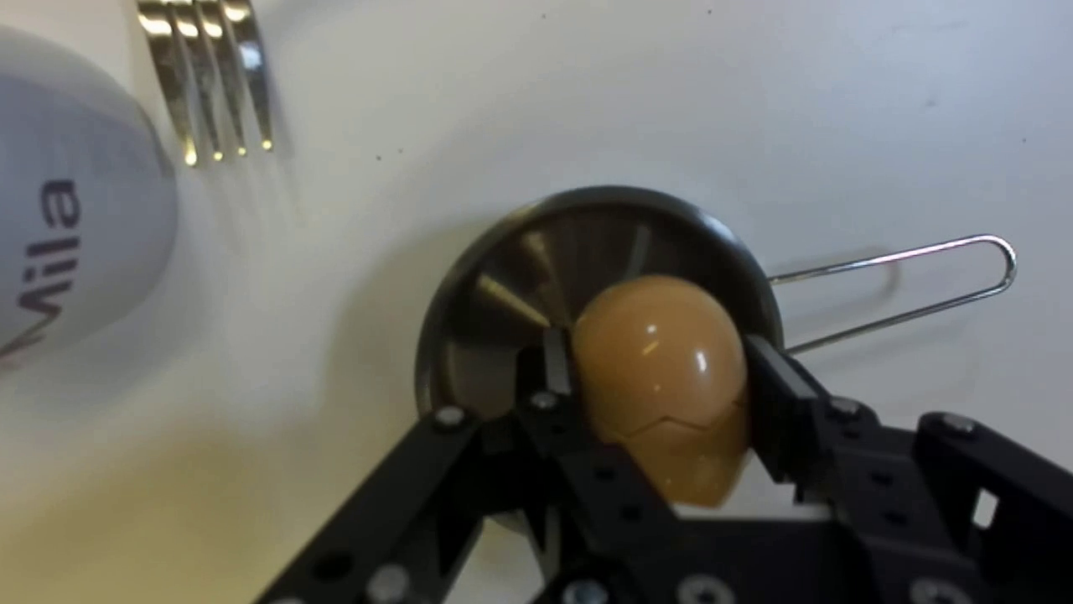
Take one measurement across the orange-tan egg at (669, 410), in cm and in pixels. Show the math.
True size ≈ 5.6 cm
Endpoints: (642, 277), (689, 502)
Size in pixels = √((689 − 642)² + (502 − 277)²) = 230 px
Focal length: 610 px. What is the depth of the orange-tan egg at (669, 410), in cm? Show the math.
Distance = focal length × true size / size in pixels = 610 × 5.6 / 230 = 14.9 cm
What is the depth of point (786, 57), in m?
0.175
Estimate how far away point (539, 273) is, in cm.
17.8
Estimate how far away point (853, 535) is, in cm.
8.6
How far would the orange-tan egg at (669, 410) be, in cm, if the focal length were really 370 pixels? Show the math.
Distance = focal length × true size / size in pixels = 370 × 5.6 / 230 = 9.0 cm
